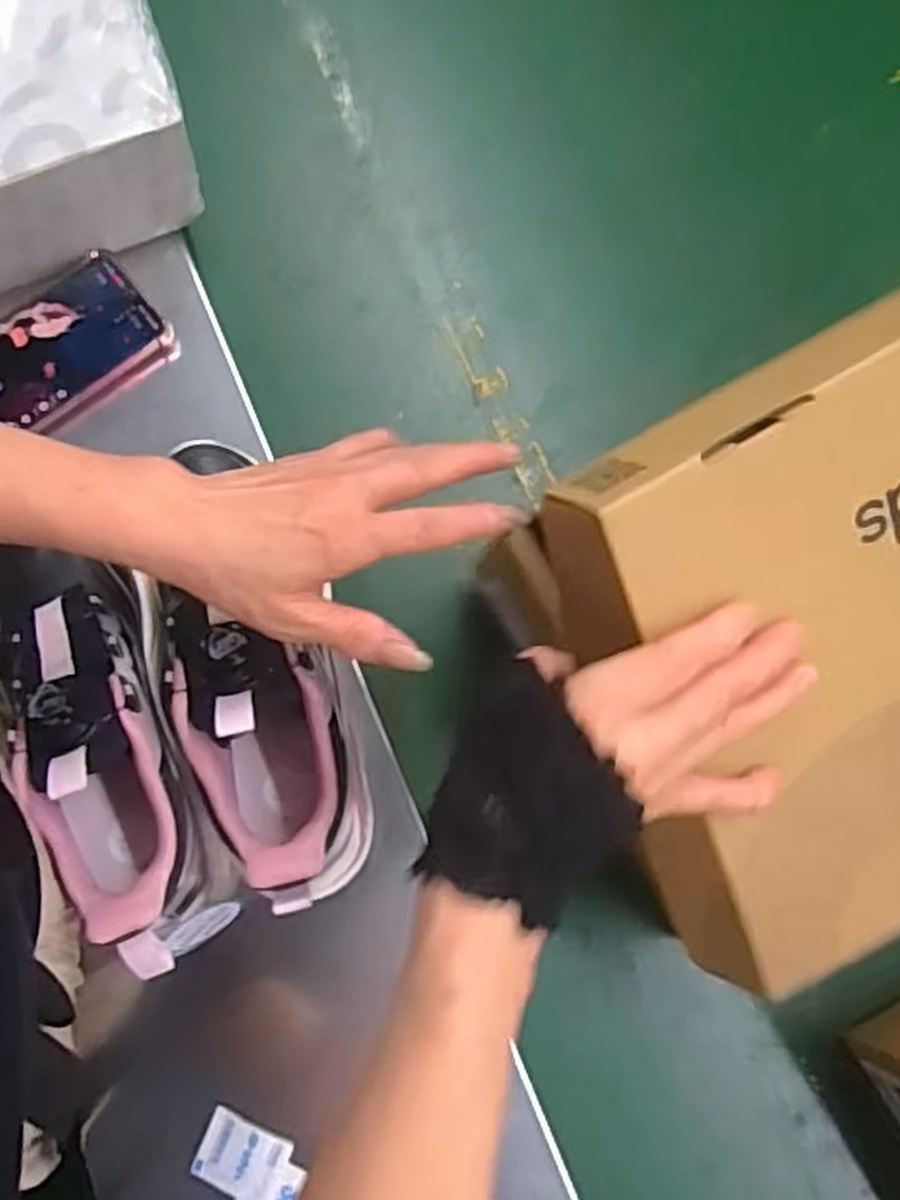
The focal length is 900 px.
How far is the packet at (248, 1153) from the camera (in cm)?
47.3
